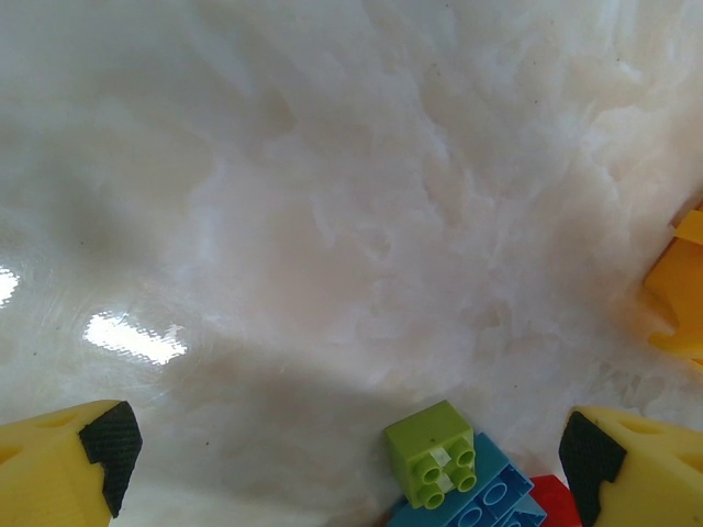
### Would the horizontal pixel coordinate of the centre be larger than that of the red lego at pixel x=555, y=499?
no

### Were the red lego at pixel x=555, y=499 moved across to the gripper's other side, would it appear left of the gripper in the image?
yes

